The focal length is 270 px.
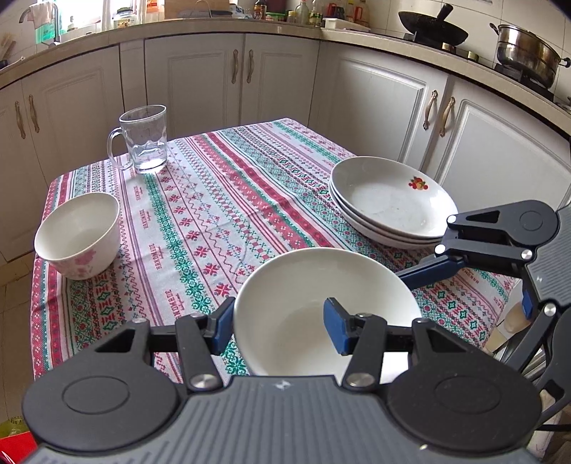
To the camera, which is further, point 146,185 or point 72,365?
point 146,185

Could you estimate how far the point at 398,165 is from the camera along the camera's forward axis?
38.2 cm

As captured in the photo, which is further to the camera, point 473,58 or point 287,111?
point 287,111

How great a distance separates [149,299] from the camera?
0.745 ft

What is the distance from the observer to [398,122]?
82.9cm

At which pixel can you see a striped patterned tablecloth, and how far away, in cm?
(221, 199), 35.2 cm

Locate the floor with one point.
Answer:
[14,303]

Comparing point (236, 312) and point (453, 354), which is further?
point (236, 312)

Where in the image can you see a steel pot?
(526, 53)

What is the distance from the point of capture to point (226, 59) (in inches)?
32.55

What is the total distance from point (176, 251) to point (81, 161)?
0.834 meters

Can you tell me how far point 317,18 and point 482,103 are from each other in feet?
3.225

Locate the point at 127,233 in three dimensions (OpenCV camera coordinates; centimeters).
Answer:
(-19.2, -0.9, 28.9)

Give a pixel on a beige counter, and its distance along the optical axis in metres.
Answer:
(213, 26), 0.678 metres

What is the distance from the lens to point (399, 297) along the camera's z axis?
163mm

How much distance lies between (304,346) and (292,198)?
0.232m

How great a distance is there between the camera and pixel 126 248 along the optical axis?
0.270 metres

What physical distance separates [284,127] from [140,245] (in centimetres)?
42.5

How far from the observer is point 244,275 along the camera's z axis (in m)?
0.261

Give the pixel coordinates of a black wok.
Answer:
(432, 30)

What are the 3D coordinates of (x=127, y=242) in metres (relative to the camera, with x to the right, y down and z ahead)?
(-0.186, 0.002, 0.278)

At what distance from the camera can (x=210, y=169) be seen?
1.307 feet
